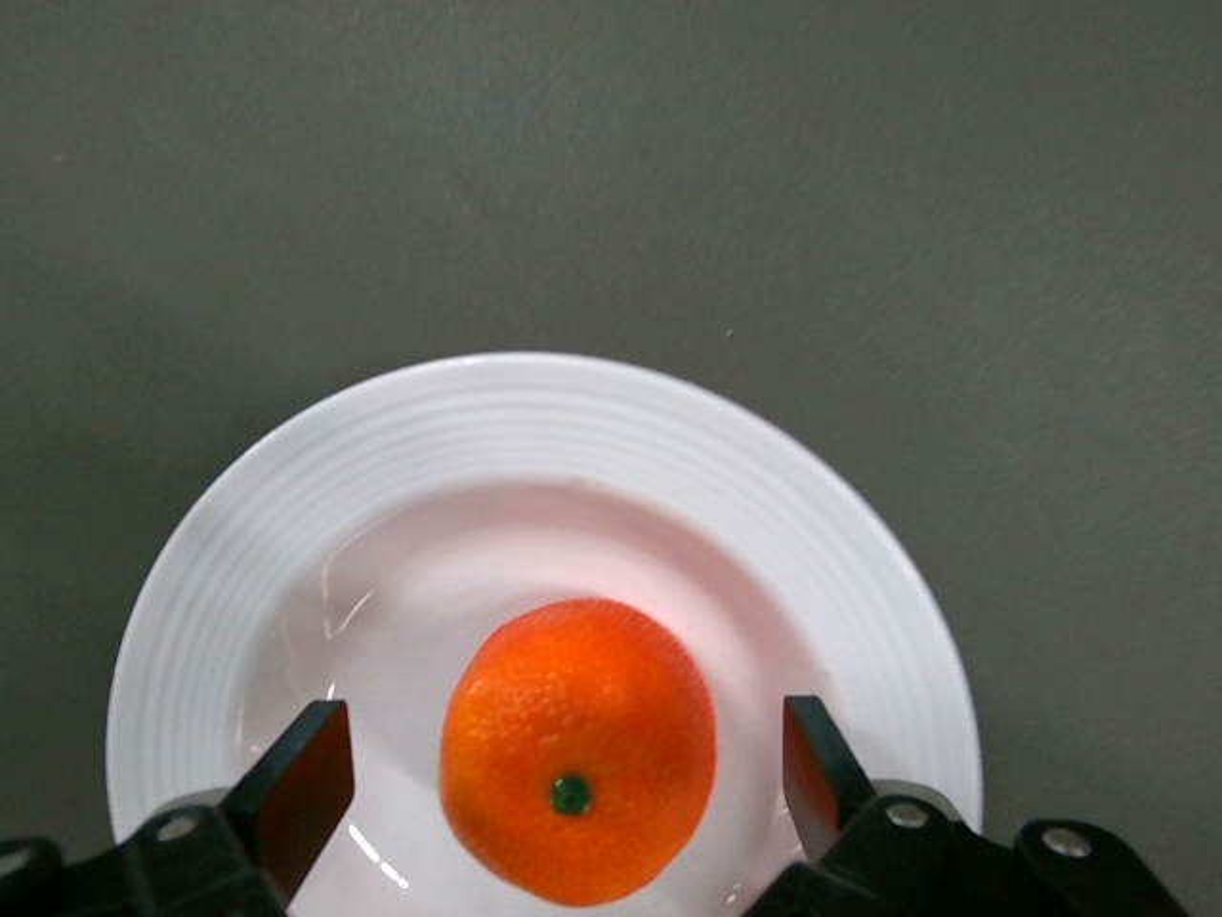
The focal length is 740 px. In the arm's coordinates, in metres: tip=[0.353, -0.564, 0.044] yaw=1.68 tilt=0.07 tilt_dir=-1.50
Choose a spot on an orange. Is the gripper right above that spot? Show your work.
Orange: at (579, 734)
Going straight down, the gripper lands at: (570, 746)
Gap right in the picture ≈ 0.003 m
Gap up in the picture ≈ 0.006 m
Picture right, in the arm's axes = (cos(yaw), sin(yaw)) = (cos(1.68), sin(1.68)) = (-0.109, 0.994)
Picture up, in the arm's axes = (-sin(yaw), cos(yaw)) = (-0.994, -0.109)
Move = gap right × picture right + gap up × picture up = 0.003 × (-0.109, 0.994) + 0.006 × (-0.994, -0.109) = (-0.006, 0.002) m
Goal = tip + move = (0.353, -0.564) + (-0.006, 0.002) = (0.347, -0.562) m
Length of the move = √((-0.006)² + 0.002²) = 0.006 m
Lined up (within 0.02 m)? 0.006 < 0.02, so yes
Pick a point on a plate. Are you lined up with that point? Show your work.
Plate: at (443, 497)
Going straight down, the gripper lands at: (570, 746)
Gap right in the picture ≈ -0.037 m
Gap up in the picture ≈ 0.052 m
Picture right, in the arm's axes = (cos(yaw), sin(yaw)) = (cos(1.68), sin(1.68)) = (-0.109, 0.994)
Picture up, in the arm's axes = (-sin(yaw), cos(yaw)) = (-0.994, -0.109)
Move = gap right × picture right + gap up × picture up = -0.037 × (-0.109, 0.994) + 0.052 × (-0.994, -0.109) = (-0.048, -0.042) m
Goal = tip + move = (0.353, -0.564) + (-0.048, -0.042) = (0.305, -0.606) m
Length of the move = √((-0.048)² + (-0.042)²) = 0.064 m
Lined up (within 0.02 m)? 0.064 ≥ 0.02, so no
